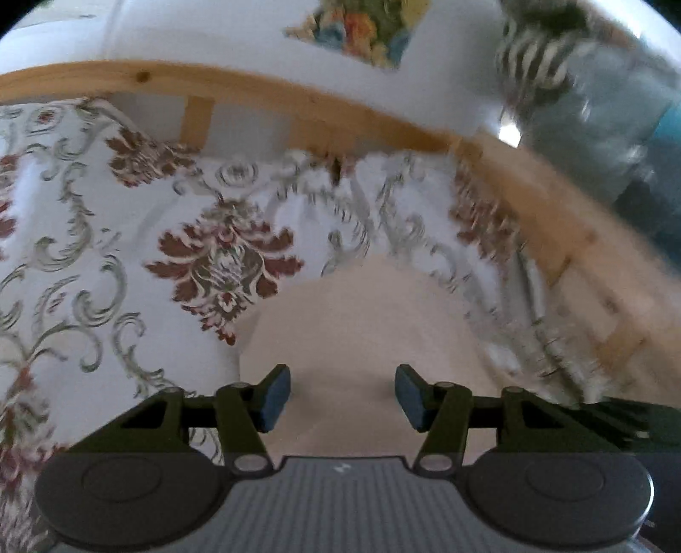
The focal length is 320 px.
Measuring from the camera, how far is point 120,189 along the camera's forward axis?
1.031 ft

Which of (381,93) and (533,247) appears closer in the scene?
(533,247)

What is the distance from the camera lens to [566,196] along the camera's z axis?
439mm

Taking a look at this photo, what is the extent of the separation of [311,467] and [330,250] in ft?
1.05

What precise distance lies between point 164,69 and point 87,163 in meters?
0.19

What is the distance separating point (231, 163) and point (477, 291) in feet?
1.33

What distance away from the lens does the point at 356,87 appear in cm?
51.9

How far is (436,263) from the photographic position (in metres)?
0.39

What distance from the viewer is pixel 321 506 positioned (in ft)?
0.15

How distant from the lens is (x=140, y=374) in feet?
0.66

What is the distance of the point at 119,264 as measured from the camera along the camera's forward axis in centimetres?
25.1

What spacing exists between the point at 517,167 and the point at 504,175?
1.39 inches

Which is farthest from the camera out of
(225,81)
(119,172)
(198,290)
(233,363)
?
(225,81)

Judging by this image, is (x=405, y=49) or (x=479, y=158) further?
(x=479, y=158)

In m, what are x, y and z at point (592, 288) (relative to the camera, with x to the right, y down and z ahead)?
(0.407, -0.010, 0.398)

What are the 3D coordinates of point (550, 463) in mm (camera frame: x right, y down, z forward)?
(45, 37, 50)

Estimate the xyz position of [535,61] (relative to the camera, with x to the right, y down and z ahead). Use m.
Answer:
(0.325, -0.397, 0.348)

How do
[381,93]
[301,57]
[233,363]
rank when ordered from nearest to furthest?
[233,363] < [301,57] < [381,93]

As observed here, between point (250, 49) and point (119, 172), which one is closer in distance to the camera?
point (119, 172)

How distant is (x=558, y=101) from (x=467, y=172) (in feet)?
0.71

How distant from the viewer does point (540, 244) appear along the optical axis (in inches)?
18.48

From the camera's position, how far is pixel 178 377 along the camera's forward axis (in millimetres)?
213

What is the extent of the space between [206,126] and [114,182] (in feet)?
0.62
